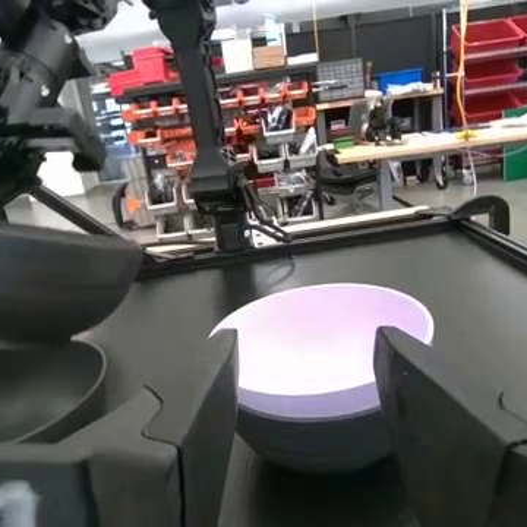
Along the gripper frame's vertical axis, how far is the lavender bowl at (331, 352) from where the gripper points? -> 13.6 centimeters down
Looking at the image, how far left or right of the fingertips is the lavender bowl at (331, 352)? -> 4.4 centimeters right
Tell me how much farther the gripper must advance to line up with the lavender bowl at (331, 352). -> 22.4 centimeters
